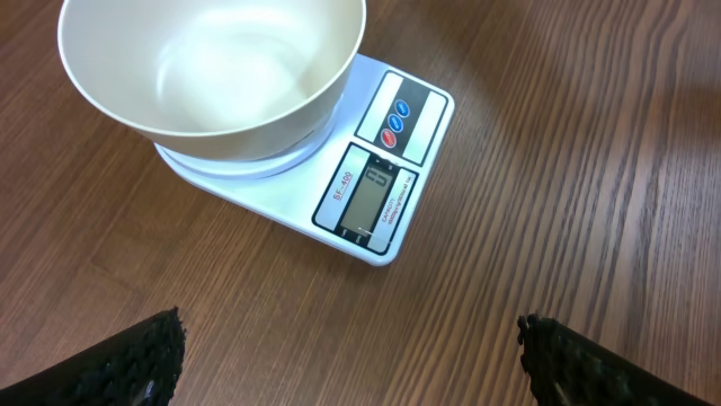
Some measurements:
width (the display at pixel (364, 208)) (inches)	0.8
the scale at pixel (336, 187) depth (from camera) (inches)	10.1
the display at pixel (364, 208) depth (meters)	0.255
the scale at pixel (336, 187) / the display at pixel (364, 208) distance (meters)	0.024
